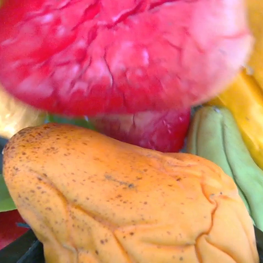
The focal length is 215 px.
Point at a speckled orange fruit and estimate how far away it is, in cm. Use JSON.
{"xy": [126, 197], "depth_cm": 6.3}
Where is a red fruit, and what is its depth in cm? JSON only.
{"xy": [115, 54], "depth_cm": 6.5}
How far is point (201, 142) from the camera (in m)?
0.114
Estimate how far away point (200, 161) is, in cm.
7.5
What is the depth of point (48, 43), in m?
0.064
